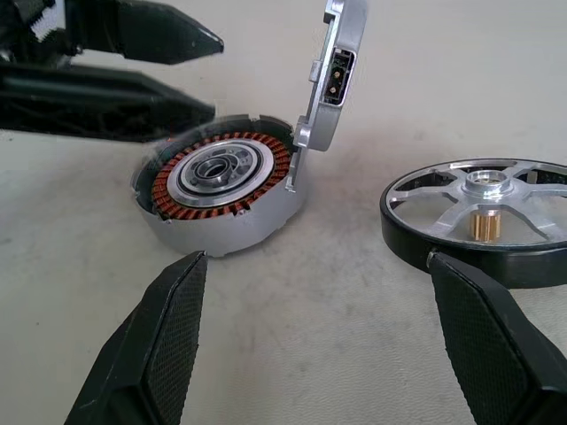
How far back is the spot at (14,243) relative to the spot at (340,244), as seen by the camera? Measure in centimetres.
4.0
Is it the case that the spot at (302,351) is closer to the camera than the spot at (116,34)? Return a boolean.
True
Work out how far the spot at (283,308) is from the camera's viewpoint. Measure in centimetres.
14.2
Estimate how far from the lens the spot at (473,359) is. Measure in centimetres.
7.6
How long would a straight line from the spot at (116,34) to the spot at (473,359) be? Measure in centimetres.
19.7
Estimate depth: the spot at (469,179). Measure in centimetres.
13.8
